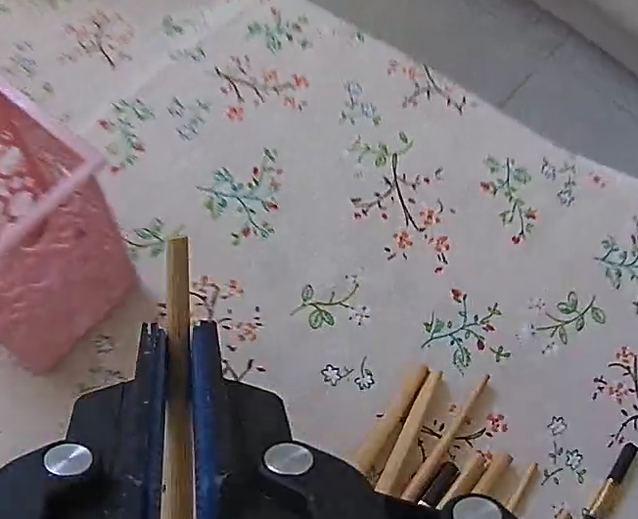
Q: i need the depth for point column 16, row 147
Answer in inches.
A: 9.0
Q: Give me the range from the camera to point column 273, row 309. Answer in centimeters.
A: 27.8
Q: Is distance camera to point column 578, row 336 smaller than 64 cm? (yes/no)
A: Yes
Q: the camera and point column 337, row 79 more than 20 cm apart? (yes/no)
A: Yes
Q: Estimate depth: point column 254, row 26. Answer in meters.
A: 0.365
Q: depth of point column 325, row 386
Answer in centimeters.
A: 26.4
